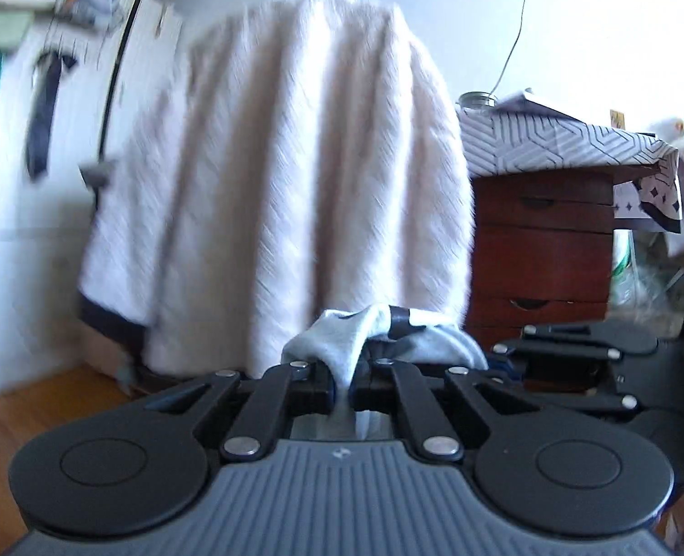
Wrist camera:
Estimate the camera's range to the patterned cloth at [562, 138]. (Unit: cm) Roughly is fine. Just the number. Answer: 58
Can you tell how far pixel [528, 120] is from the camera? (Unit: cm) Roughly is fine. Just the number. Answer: 61
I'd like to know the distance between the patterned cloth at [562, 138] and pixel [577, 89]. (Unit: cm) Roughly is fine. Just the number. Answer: 128
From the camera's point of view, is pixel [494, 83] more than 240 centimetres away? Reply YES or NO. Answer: NO
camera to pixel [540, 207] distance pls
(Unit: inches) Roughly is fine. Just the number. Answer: 26
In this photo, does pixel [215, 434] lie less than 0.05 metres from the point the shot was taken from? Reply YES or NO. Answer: NO
